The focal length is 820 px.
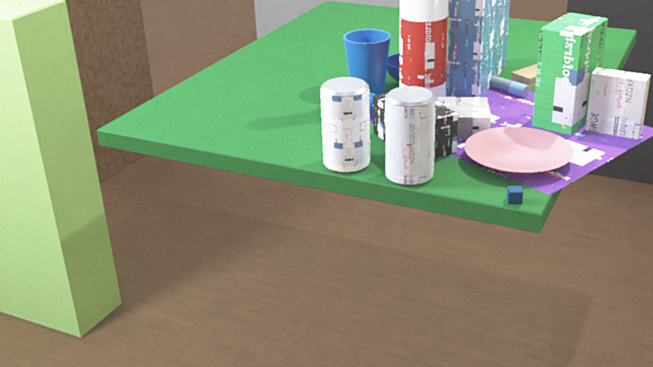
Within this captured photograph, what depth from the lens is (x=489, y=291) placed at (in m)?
2.368

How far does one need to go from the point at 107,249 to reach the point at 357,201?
0.938m

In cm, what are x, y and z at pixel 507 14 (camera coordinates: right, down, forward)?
(32.4, -30.2, 146.0)

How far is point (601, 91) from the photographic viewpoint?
3.968ft

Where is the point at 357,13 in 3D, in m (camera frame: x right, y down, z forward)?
(0.072, -0.388, 1.865)

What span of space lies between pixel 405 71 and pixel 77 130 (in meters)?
1.082

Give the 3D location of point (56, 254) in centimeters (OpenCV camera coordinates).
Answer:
(-69.9, 18.5, 213.7)

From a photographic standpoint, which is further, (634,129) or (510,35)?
(510,35)

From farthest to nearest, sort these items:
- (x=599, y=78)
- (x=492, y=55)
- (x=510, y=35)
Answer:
(x=510, y=35) > (x=492, y=55) > (x=599, y=78)

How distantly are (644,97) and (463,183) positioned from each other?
0.311m

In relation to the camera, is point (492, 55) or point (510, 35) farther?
point (510, 35)

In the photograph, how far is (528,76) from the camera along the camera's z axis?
1407 millimetres

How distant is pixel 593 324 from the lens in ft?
7.264

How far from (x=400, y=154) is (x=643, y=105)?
1.273 ft

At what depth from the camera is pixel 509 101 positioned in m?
1.362

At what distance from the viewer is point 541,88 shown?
4.050 feet

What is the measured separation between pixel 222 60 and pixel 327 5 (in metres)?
0.430

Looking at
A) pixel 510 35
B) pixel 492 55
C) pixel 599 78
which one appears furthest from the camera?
pixel 510 35

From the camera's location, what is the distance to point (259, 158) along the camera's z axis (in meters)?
1.206

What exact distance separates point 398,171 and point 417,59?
274 mm

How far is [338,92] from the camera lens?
1.095 m

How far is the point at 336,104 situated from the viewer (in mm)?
1100
